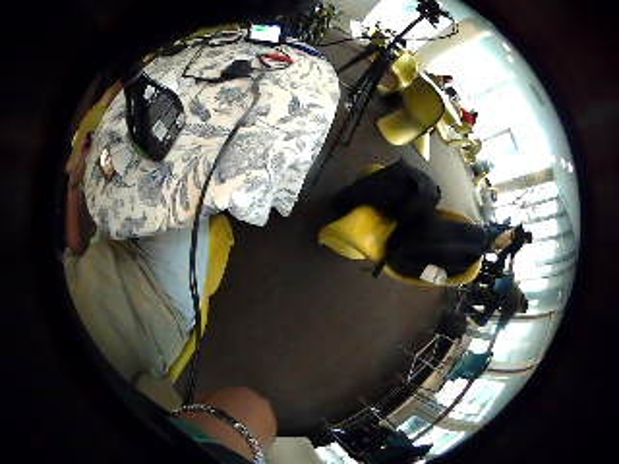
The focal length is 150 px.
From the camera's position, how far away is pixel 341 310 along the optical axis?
2.954 feet

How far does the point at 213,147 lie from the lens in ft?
0.648

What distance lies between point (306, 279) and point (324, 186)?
66.7 cm

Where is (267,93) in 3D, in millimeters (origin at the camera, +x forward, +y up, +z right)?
(240, 283, -101)

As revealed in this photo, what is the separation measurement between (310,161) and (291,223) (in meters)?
0.710

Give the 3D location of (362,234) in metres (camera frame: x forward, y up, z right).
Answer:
(0.596, -0.048, 0.204)

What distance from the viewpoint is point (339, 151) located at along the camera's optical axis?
115.3cm

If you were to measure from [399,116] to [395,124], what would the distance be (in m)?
0.093

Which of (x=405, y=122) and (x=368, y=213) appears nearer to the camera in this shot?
(x=368, y=213)

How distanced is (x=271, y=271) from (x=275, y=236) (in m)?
0.226

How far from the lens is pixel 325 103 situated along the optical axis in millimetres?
275

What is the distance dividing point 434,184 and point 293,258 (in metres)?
0.889

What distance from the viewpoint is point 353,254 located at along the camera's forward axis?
2.931ft

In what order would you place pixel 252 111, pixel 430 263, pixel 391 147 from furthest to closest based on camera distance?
pixel 391 147 → pixel 430 263 → pixel 252 111

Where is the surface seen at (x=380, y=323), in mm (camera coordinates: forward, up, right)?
(935, -787, 515)

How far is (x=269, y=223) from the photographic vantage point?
37.31 inches

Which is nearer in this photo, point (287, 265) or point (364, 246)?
point (364, 246)

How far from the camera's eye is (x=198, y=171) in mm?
186

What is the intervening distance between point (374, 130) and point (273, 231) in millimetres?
1391

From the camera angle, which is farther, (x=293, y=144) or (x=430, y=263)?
(x=430, y=263)

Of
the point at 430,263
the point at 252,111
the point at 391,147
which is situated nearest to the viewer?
the point at 252,111

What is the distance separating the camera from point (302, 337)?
2.689ft

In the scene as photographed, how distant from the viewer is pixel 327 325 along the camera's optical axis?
2.838 ft
